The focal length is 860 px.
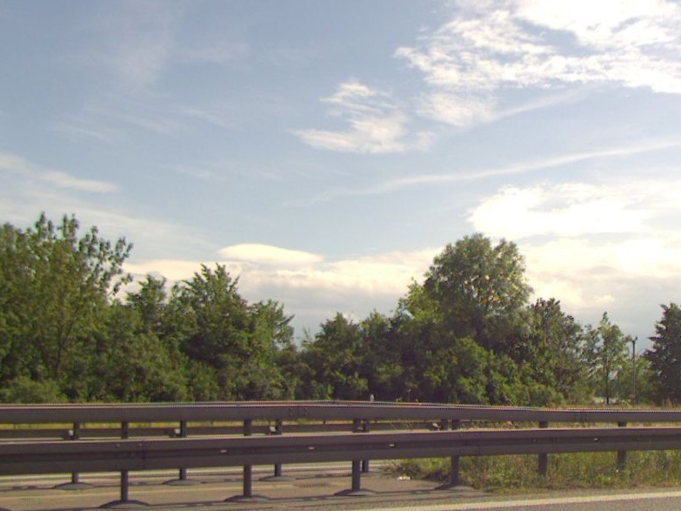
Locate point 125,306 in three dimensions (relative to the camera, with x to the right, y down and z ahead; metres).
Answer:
(-8.47, 2.03, 34.99)

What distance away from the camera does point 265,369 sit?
123 feet

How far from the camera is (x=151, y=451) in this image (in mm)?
8995

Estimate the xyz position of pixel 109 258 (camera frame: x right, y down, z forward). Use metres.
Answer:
(-9.16, 0.23, 35.43)

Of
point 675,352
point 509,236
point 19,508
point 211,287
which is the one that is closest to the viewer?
point 19,508

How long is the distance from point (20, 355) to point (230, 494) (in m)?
27.5

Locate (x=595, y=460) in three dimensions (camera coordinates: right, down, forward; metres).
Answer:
(3.52, 2.72, 11.37)

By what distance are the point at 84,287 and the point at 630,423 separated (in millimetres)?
30614

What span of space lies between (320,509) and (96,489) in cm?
305

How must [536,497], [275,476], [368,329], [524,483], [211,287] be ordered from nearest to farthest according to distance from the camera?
[536,497] < [524,483] < [275,476] < [368,329] < [211,287]

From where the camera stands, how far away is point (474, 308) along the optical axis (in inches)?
1619

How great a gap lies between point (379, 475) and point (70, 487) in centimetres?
386

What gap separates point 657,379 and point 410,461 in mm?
47896

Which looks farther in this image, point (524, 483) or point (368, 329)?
point (368, 329)

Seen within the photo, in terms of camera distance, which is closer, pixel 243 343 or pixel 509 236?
pixel 243 343

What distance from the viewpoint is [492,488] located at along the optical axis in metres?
9.73

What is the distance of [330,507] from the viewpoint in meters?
8.43

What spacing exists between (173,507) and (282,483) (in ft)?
6.90

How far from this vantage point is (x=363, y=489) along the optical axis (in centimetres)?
982

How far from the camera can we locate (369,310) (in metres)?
40.5

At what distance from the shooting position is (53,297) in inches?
1478

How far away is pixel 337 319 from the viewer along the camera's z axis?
38862 millimetres

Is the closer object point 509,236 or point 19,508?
point 19,508
